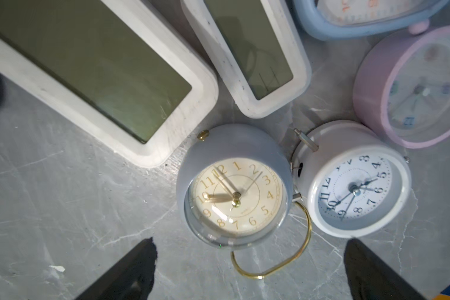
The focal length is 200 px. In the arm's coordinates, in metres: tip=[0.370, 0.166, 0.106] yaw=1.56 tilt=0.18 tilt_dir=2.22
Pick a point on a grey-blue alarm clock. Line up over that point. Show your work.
Grey-blue alarm clock: at (236, 190)
Going straight down, the gripper lands at: (242, 188)
Offset right in the image ≈ -0.004 m
Offset up in the image ≈ -0.002 m
Image right, in the arm's axes = (cos(yaw), sin(yaw)) = (cos(1.56), sin(1.56)) = (0.011, 1.000)
Image up, in the arm's axes = (-sin(yaw), cos(yaw)) = (-1.000, 0.011)
Move = offset right * image right + offset up * image up = -0.004 * (0.011, 1.000) + (-0.002) * (-1.000, 0.011) = (0.002, -0.004) m
Target = tip + move = (0.370, 0.166) + (0.002, -0.004) = (0.372, 0.162) m
Length of the move = sqrt(0.002^2 + (-0.004)^2) = 0.004 m
Already lined up (within 0.02 m)? 0.004 < 0.02, so yes
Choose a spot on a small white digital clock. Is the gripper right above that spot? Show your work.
Small white digital clock: at (245, 42)
Going straight down, the gripper lands at: (242, 188)
Offset right in the image ≈ 0.004 m
Offset up in the image ≈ 0.088 m
Image right, in the arm's axes = (cos(yaw), sin(yaw)) = (cos(1.56), sin(1.56)) = (0.011, 1.000)
Image up, in the arm's axes = (-sin(yaw), cos(yaw)) = (-1.000, 0.011)
Move = offset right * image right + offset up * image up = 0.004 * (0.011, 1.000) + 0.088 * (-1.000, 0.011) = (-0.088, 0.005) m
Target = tip + move = (0.370, 0.166) + (-0.088, 0.005) = (0.282, 0.171) m
Length of the move = sqrt((-0.088)^2 + 0.005^2) = 0.088 m
Lined up (within 0.02 m)? 0.088 >= 0.02, so no
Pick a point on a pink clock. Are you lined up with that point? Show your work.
Pink clock: at (418, 85)
Going straight down, the gripper lands at: (242, 188)
Offset right in the image ≈ 0.140 m
Offset up in the image ≈ 0.062 m
Image right, in the arm's axes = (cos(yaw), sin(yaw)) = (cos(1.56), sin(1.56)) = (0.011, 1.000)
Image up, in the arm's axes = (-sin(yaw), cos(yaw)) = (-1.000, 0.011)
Move = offset right * image right + offset up * image up = 0.140 * (0.011, 1.000) + 0.062 * (-1.000, 0.011) = (-0.060, 0.141) m
Target = tip + move = (0.370, 0.166) + (-0.060, 0.141) = (0.310, 0.307) m
Length of the move = sqrt((-0.060)^2 + 0.141^2) = 0.153 m
Lined up (within 0.02 m)? 0.153 >= 0.02, so no
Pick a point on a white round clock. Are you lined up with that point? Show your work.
White round clock: at (353, 185)
Going straight down, the gripper lands at: (242, 188)
Offset right in the image ≈ 0.091 m
Offset up in the image ≈ -0.009 m
Image right, in the arm's axes = (cos(yaw), sin(yaw)) = (cos(1.56), sin(1.56)) = (0.011, 1.000)
Image up, in the arm's axes = (-sin(yaw), cos(yaw)) = (-1.000, 0.011)
Move = offset right * image right + offset up * image up = 0.091 * (0.011, 1.000) + (-0.009) * (-1.000, 0.011) = (0.010, 0.091) m
Target = tip + move = (0.370, 0.166) + (0.010, 0.091) = (0.380, 0.257) m
Length of the move = sqrt(0.010^2 + 0.091^2) = 0.092 m
Lined up (within 0.02 m)? 0.092 >= 0.02, so no
